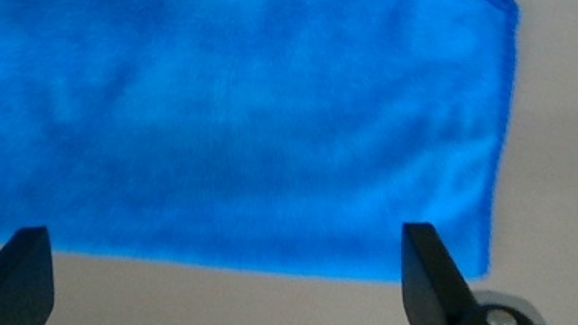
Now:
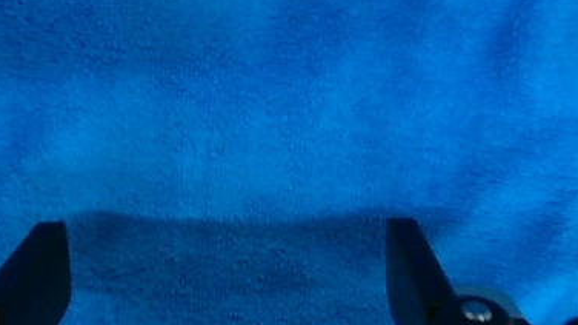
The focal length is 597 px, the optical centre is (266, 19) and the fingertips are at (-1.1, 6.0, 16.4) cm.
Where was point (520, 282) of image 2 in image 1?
[405, 155]
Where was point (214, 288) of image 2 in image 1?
[232, 161]
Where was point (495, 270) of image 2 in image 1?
[391, 150]
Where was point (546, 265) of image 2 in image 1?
[419, 145]
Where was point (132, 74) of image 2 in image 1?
[185, 39]
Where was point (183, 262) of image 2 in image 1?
[214, 146]
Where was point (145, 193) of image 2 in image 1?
[192, 107]
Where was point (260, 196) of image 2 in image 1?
[258, 108]
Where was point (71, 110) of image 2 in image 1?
[151, 59]
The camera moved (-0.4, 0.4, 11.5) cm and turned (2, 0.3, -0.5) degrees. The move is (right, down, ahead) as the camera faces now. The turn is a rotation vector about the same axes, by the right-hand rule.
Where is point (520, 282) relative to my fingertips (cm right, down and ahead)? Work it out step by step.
Same point in image 1: (405, 155)
Lens distortion: small
Without the rotation = (405, 155) rotated by (-2, -0.3, 0.5) degrees = (402, 178)
Shift in x = 402 - 520 = -118 px
Pixels from centre = 402 - 266 = 136 px
Depth = (focal length * move right - pixels from centre * move ahead) / shift = (597 * (-0.4) - 136 * 11.5) / (-118) = (-238.8 - 1564) / (-118) = -1802.8 / (-118) = 15.3 cm
Right of the camera = (x - centre x) * depth / focal length = (520 - 266) * 15.3 / 597 = 6.5 cm
Down from the camera = (y - centre y) * depth / focal length = (282 - 19) * 15.3 / 597 = 6.7 cm
From the fingertips = (right, down, depth) - fingertips = (6.5, 6.7, 15.3) - (-1.1, 6.0, 16.4) = (7.6, 0.7, -1.1) cm
Is that point where the fingertips would close? no
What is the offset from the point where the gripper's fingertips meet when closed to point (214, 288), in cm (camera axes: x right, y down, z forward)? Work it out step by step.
Same point in image 1: (232, 161)
Lens distortion: small
Without the rotation = (232, 161) rotated by (-2, -0.3, 0.5) degrees = (227, 183)
Shift in y = 183 - 288 = -105 px
Pixels from centre = 183 - 19 = 164 px
Depth = (focal length * move down - pixels from centre * move ahead) / shift = (597 * 0.4 - 164 * 11.5) / (-105) = (238.8 - 1886) / (-105) = -1647.2 / (-105) = 15.7 cm
Right of the camera = (x - centre x) * depth / focal length = (214 - 266) * 15.7 / 597 = -1.4 cm
Down from the camera = (y - centre y) * depth / focal length = (288 - 19) * 15.7 / 597 = 7.1 cm
From the fingertips = (right, down, depth) - fingertips = (-1.4, 7.1, 15.7) - (-1.1, 6.0, 16.4) = (-0.3, 1.1, -0.7) cm
Is that point where the fingertips would close? maybe
